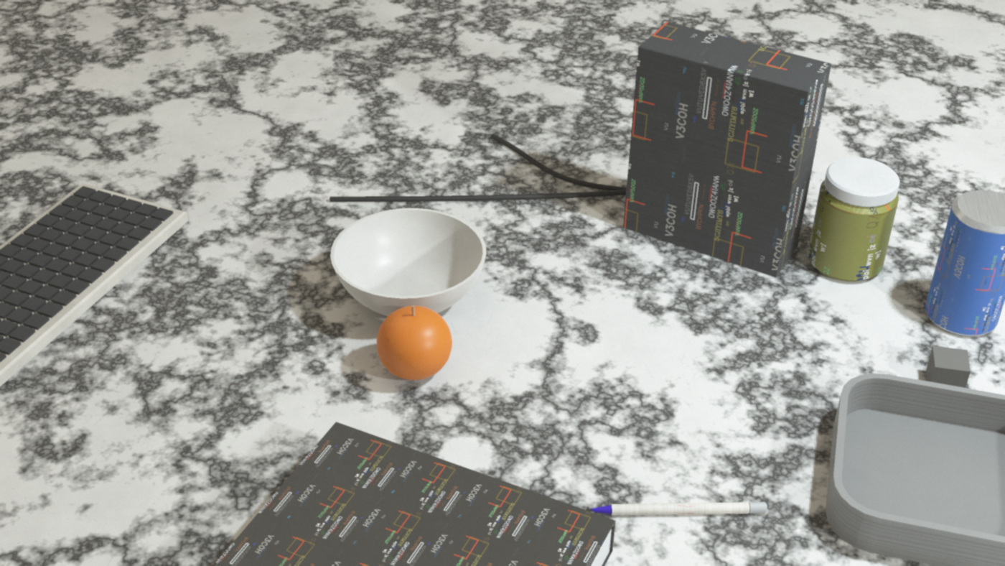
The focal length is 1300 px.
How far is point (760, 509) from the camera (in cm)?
101.2
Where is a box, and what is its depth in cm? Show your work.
Position in the image: (723, 145)
Edges: (698, 252), (737, 40)
Span in pixels = √((737 - 698)² + (252 - 40)²) = 216 px
Physical span ≈ 21.2 cm
Distance = focal length · physical span / span in pixels = 1300 · 21.2 / 216 = 127.6 cm
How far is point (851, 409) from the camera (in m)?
1.104
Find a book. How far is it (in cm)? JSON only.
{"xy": [411, 514], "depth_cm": 96.5}
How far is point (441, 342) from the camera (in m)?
1.109
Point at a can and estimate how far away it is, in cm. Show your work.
Position in the image: (970, 266)
Edges: (956, 334), (994, 192)
Span in pixels = √((994 - 956)² + (334 - 192)²) = 147 px
Physical span ≈ 13.2 cm
Distance = focal length · physical span / span in pixels = 1300 · 13.2 / 147 = 116.7 cm
